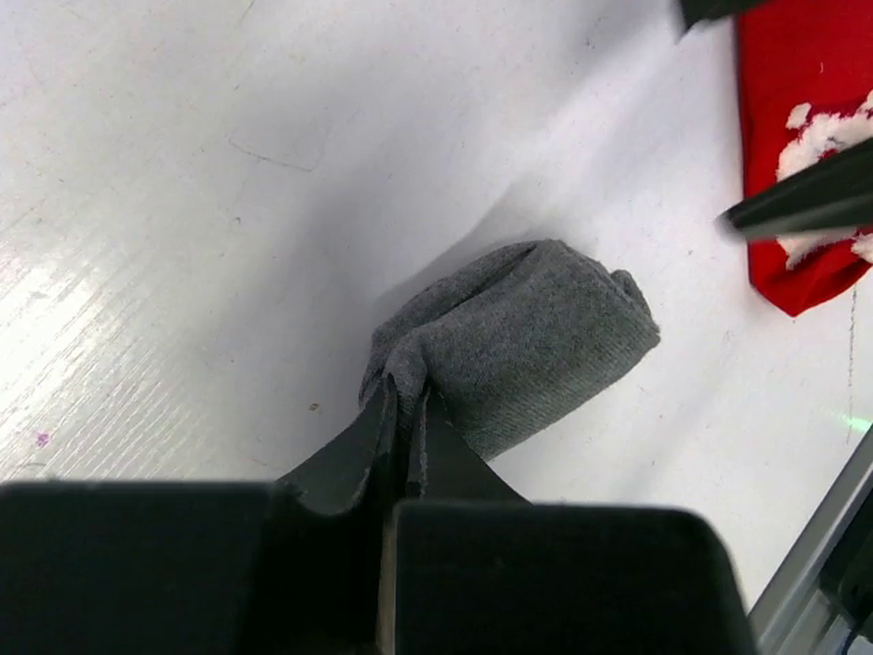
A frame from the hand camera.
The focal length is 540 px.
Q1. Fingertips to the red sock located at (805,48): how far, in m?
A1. 0.20

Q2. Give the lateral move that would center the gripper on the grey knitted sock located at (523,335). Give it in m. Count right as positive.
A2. +0.03

